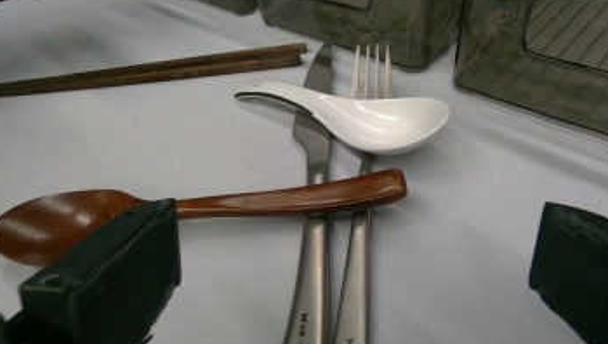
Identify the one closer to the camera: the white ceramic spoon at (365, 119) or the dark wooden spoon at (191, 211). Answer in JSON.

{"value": "dark wooden spoon"}

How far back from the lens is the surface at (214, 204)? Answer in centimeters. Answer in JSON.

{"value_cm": 15.9}

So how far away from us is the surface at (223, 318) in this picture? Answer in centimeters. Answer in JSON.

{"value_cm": 13.7}

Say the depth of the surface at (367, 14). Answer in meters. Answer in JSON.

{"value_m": 0.225}

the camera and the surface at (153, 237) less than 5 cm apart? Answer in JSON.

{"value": false}

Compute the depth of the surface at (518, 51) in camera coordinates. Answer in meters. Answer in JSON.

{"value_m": 0.174}

